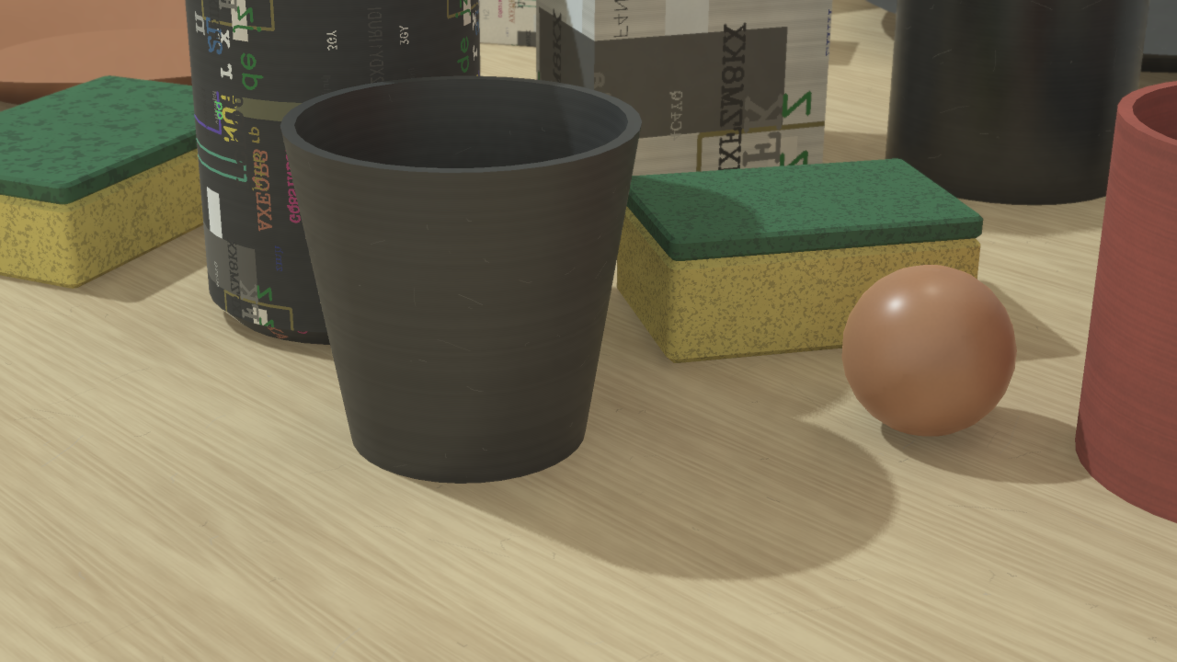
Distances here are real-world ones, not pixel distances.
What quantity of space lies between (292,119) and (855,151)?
0.294 metres

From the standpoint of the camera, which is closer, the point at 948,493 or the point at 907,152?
the point at 948,493

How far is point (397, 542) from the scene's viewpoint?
1.162ft

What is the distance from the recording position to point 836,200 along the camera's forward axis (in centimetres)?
45.5

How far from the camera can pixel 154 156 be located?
50.7 cm

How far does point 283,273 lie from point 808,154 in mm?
224

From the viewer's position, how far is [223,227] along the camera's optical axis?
44.4 centimetres

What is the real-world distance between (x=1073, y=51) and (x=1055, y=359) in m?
0.142

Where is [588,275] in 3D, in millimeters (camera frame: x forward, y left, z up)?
(367, 0, 12)

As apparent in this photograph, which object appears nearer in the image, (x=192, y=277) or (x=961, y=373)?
(x=961, y=373)

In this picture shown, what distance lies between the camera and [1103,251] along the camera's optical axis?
37.4cm

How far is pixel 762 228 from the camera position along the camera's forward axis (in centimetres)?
43.4

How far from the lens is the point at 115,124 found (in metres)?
0.530

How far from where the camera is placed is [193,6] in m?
0.429

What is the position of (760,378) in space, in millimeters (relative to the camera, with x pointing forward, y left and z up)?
(432, -43, -12)

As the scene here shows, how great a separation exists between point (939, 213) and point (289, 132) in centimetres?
17.6

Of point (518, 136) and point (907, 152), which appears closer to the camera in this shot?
point (518, 136)
